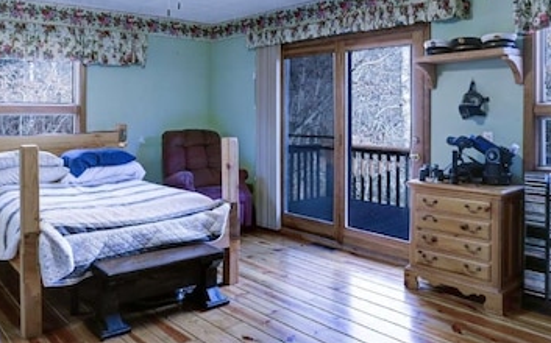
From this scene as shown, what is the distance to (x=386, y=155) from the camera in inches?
197

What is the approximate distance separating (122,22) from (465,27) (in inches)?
138

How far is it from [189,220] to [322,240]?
1911mm

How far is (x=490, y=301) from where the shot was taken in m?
3.41

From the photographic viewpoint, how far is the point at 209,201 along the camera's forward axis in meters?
3.79

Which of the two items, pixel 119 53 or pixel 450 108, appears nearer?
pixel 450 108

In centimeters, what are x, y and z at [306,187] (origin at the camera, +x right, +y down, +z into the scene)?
(33, 16, 551)

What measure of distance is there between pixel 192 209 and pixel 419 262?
1675 millimetres

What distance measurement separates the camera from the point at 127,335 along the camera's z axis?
9.83ft

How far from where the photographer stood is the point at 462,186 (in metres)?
3.53

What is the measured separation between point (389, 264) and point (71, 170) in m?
2.91

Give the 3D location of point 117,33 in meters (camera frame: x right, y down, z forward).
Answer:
(-1.71, -1.50, 5.23)

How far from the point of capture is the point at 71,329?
306cm

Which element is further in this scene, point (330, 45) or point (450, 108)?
point (330, 45)

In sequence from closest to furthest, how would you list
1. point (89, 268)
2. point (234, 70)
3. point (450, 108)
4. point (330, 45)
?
point (89, 268)
point (450, 108)
point (330, 45)
point (234, 70)

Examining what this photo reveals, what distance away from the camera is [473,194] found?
3.41 metres

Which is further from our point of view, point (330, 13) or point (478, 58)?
point (330, 13)

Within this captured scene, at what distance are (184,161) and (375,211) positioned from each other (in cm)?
213

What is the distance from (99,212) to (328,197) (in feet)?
8.30

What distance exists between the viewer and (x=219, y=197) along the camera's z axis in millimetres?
5092

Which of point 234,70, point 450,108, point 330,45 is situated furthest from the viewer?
point 234,70

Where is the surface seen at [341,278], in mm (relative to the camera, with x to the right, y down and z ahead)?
(504, 822, 4061)

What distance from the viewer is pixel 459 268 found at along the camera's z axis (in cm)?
355
